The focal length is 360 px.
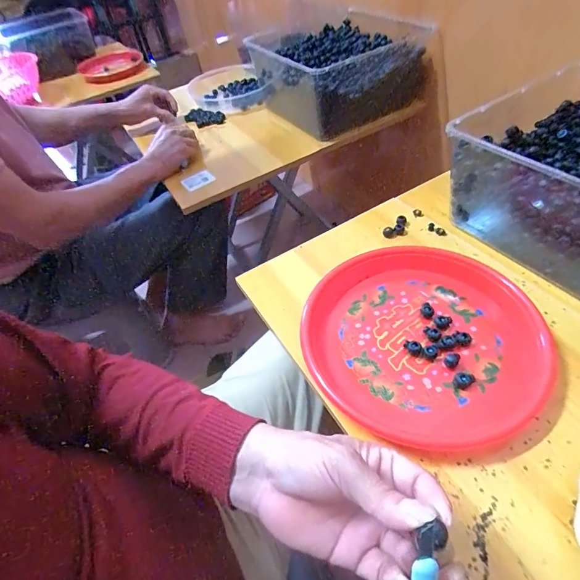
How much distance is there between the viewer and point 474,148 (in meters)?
0.451

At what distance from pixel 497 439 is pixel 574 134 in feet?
1.566

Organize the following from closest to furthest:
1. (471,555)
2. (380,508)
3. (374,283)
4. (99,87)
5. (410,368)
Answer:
(380,508) < (471,555) < (410,368) < (374,283) < (99,87)

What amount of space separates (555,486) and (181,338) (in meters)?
0.944

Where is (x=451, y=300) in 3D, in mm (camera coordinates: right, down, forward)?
(199, 13, 445)

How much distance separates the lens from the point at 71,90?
4.034 ft

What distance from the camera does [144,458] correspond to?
0.310 meters

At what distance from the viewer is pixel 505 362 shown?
38.4 centimetres

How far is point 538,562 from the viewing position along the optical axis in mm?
280

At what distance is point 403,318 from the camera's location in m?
0.436

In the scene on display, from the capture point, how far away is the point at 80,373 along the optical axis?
324 millimetres

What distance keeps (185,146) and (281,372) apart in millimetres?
516

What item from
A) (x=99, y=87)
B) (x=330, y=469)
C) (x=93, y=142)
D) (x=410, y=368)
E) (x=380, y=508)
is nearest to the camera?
(x=380, y=508)

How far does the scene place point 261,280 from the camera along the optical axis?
525 millimetres

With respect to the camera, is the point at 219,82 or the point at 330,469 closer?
the point at 330,469

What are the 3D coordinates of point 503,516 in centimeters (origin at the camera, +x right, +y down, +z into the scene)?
(17.6, 18.8, 29.8)

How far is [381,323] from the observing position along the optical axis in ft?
1.424

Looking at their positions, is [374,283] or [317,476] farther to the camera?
[374,283]

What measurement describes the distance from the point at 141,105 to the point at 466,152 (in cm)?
73.9

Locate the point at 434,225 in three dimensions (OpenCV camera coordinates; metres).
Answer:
(0.215, -0.096, 0.537)

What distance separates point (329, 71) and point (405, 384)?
1.924 ft

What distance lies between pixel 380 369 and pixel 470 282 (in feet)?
0.545

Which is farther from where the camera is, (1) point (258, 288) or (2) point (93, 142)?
(2) point (93, 142)
